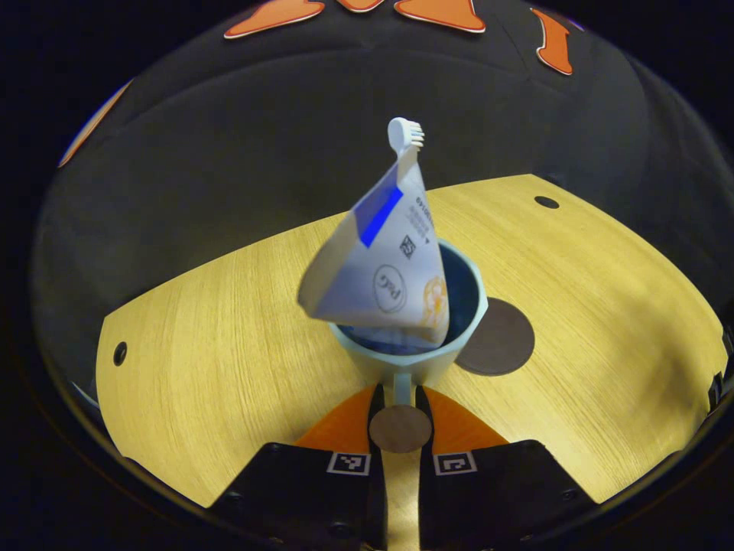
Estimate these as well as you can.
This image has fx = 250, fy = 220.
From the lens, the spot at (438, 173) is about 16.4 inches away.
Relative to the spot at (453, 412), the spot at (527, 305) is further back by 5.0 inches.
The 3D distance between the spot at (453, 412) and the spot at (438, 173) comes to 17.7 inches.
